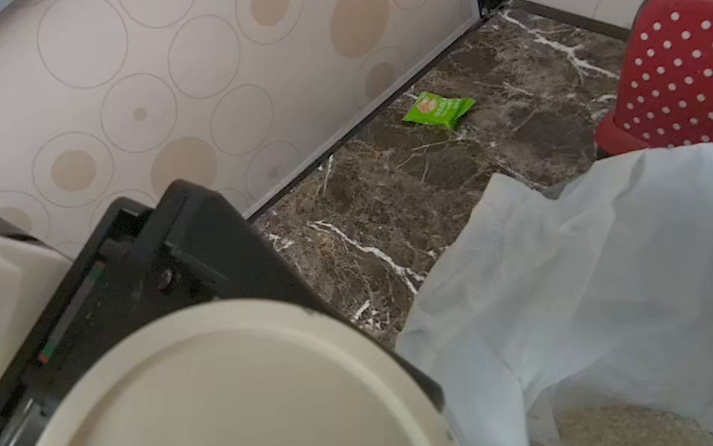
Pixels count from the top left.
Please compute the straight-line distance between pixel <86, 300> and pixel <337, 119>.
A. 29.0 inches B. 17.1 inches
A
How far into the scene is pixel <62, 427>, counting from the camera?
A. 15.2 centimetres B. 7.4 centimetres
B
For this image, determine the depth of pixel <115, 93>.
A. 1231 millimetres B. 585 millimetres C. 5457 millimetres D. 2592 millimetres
B
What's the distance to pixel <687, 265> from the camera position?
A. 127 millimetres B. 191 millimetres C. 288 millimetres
C
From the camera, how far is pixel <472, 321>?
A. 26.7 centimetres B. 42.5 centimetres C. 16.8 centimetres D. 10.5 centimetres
A
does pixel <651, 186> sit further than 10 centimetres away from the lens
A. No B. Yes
B
